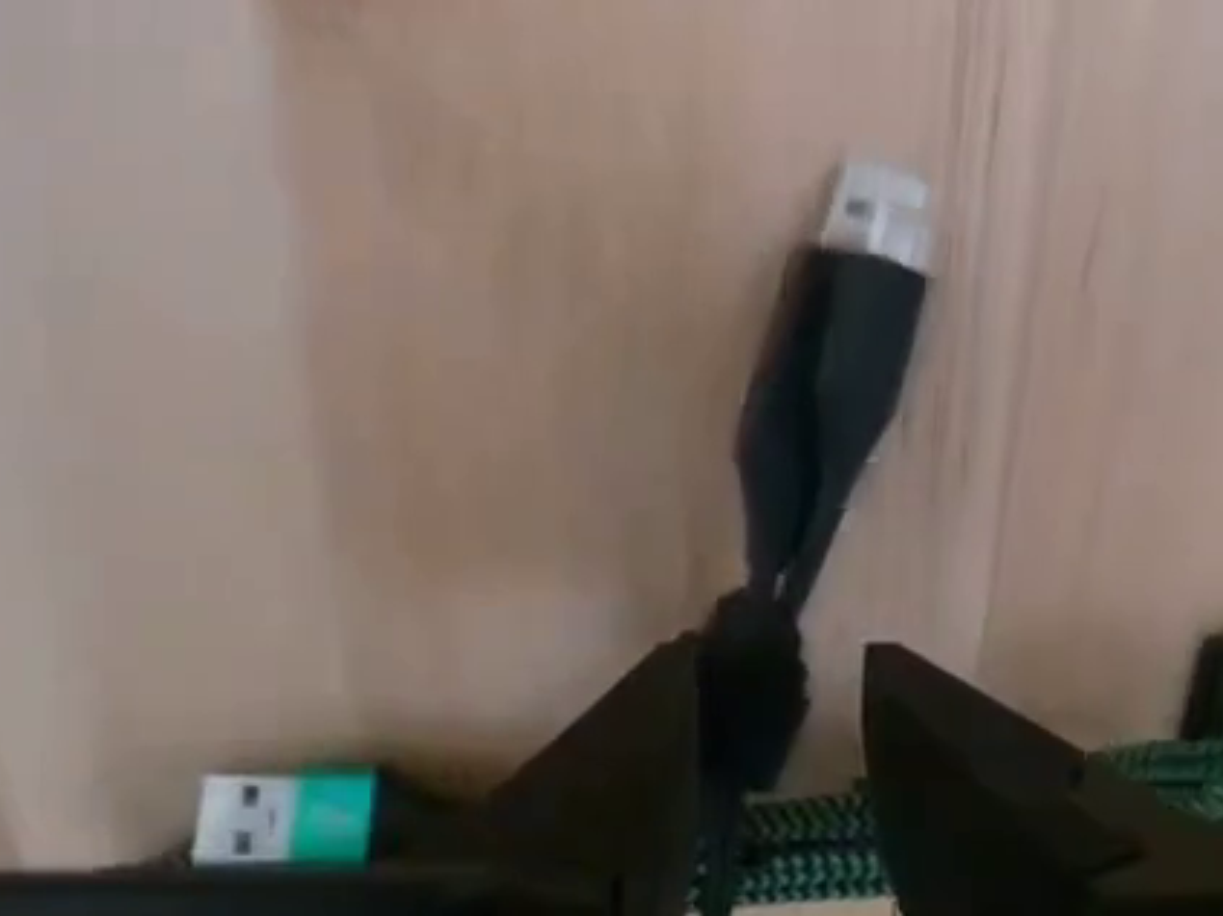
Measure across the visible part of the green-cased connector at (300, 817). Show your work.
Actual size ≈ 2.5 cm
Edge pixels: (198, 817), (377, 817)
Size in the image = 377 − 198 = 179 px
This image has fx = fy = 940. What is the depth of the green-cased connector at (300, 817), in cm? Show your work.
Distance from the camera = focal length × actual size ÷ size in the image = 940 × 2.5 ÷ 179 = 13.1 cm
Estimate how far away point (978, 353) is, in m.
0.139
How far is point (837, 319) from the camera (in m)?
0.120
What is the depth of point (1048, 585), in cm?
15.5
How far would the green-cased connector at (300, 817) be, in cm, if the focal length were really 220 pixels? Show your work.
Distance from the camera = focal length × actual size ÷ size in the image = 220 × 2.5 ÷ 179 = 3.1 cm
